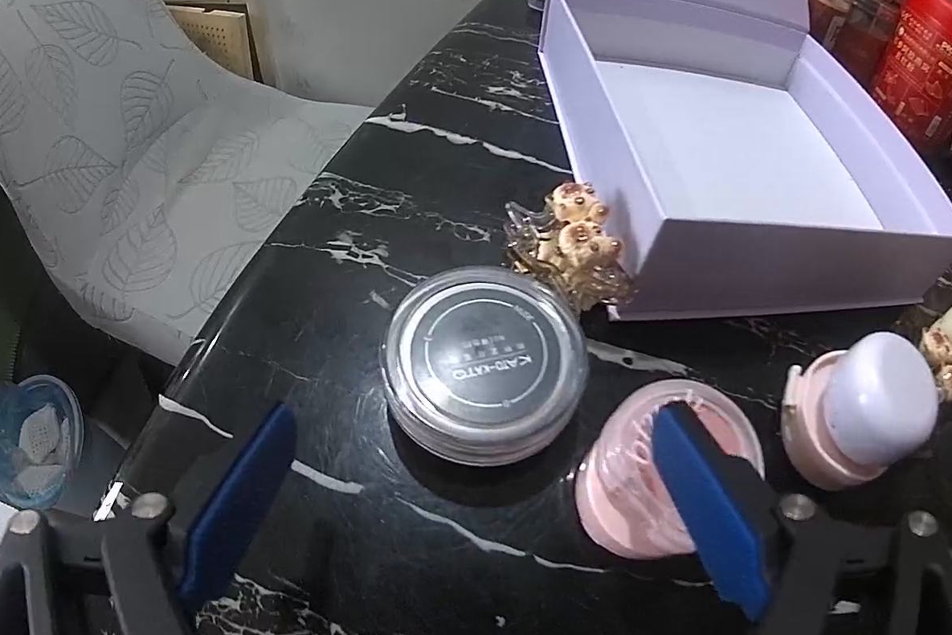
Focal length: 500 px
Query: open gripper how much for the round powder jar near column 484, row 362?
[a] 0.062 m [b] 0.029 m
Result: [a] 0.062 m
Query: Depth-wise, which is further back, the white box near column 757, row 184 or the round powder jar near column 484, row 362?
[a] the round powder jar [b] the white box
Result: [b] the white box
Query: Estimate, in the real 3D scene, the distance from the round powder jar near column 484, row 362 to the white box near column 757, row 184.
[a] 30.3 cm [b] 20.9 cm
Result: [b] 20.9 cm
